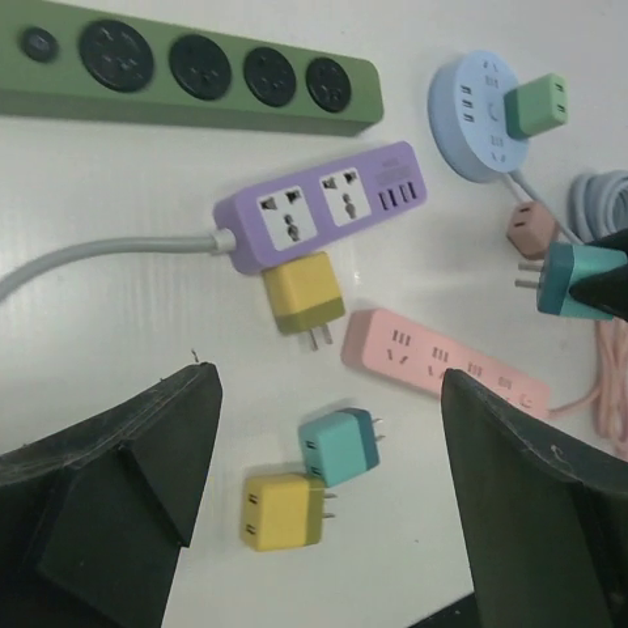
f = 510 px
[INFO] side shift to align with the round blue socket hub: right by 4.0 inches
[INFO] the green plug at column 537, row 105 left-right relation to gripper: right
[INFO] TCP lateral offset to the purple power strip: left by 1.5 inches
[INFO] fingertips to the green plug at column 537, row 105 along approach axis: 13.2 inches
[INFO] the teal plug at column 338, row 444 distance from fingertips: 7.7 inches
[INFO] gripper approach distance the round blue socket hub: 12.8 inches
